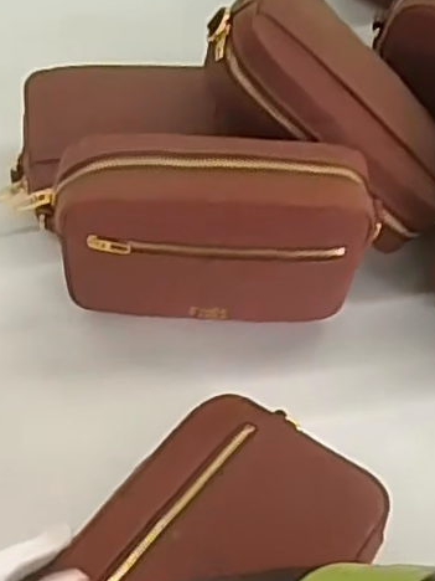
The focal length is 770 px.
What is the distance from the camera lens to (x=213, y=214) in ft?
1.45

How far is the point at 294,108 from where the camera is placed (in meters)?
0.49

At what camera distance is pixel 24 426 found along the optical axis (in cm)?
50.9

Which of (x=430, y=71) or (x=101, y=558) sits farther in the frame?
(x=430, y=71)

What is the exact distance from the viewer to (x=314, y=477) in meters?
0.40

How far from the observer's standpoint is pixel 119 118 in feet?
1.77

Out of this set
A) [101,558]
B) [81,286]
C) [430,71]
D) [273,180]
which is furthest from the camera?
[430,71]

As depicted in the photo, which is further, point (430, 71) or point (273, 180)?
point (430, 71)

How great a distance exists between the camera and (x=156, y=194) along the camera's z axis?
0.44 metres

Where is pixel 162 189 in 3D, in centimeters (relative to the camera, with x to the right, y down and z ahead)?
(-3.1, -5.5, 43.9)

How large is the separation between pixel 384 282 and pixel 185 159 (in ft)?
0.61

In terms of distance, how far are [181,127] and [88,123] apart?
0.210ft

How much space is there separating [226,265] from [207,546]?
180 mm

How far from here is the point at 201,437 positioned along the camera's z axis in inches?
16.38

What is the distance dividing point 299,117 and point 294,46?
0.135 feet

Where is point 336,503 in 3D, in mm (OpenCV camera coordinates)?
(61, 110, 391)

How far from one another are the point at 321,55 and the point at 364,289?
0.529ft

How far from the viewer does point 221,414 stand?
0.43 m

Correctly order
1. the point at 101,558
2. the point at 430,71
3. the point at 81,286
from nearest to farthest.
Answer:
the point at 101,558 < the point at 81,286 < the point at 430,71

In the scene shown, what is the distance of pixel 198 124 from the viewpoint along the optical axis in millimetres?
538

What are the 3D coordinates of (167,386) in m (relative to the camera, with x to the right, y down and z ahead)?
(-0.036, 0.068, 0.539)

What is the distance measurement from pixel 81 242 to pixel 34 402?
13.0cm
